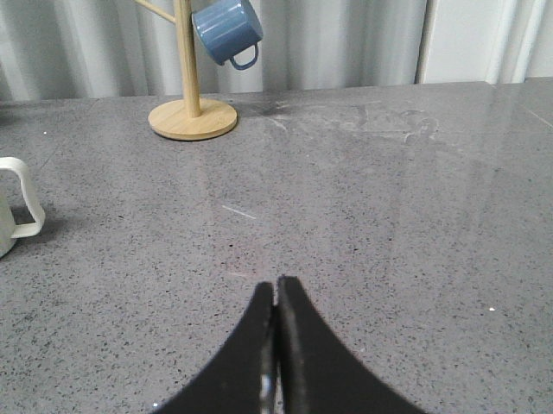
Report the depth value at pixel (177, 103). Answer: 0.661 m
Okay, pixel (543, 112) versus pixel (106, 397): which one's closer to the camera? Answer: Pixel (106, 397)
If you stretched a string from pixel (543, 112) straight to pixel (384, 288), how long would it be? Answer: 0.476 m
